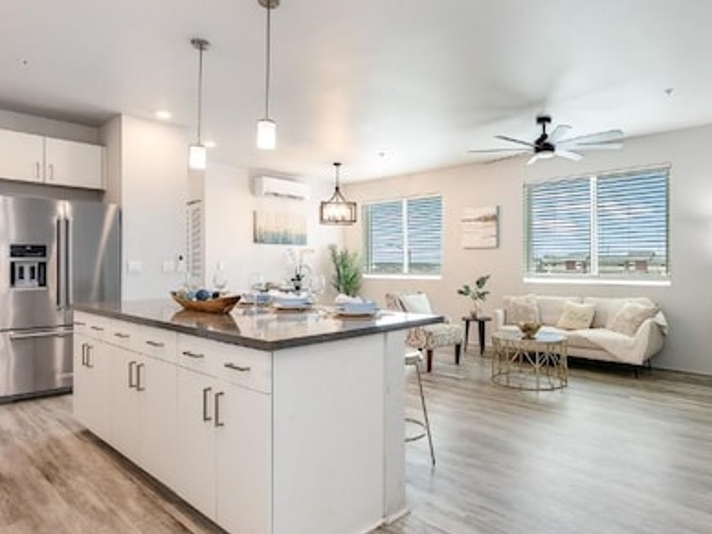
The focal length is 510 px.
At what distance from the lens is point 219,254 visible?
25.0 feet

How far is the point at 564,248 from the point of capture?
6330 mm

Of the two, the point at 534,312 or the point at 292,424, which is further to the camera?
the point at 534,312

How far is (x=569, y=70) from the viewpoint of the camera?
146 inches

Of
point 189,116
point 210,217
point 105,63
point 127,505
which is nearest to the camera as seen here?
point 127,505

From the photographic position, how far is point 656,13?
9.34ft

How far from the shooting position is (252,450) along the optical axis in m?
2.09

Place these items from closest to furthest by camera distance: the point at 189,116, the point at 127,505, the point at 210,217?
the point at 127,505 < the point at 189,116 < the point at 210,217

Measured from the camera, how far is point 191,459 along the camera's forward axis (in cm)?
248

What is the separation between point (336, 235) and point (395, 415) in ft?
22.2

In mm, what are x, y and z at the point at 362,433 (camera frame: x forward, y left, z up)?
(2336, -39, -754)

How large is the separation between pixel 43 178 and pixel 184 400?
357 centimetres

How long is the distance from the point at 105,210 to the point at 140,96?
3.77ft

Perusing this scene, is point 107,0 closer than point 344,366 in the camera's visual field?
No

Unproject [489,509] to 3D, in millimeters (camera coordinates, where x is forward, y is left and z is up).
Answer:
(2526, -671, -1206)

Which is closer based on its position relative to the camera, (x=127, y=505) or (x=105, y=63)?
(x=127, y=505)

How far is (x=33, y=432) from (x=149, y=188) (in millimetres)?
2432

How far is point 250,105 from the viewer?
189 inches

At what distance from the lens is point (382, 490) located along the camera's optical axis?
2429 millimetres

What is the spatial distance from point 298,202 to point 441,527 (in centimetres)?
664

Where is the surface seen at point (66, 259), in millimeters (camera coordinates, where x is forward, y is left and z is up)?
(4866, 2583, 69)

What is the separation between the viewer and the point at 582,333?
5.33 meters

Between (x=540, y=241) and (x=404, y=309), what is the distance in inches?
83.4
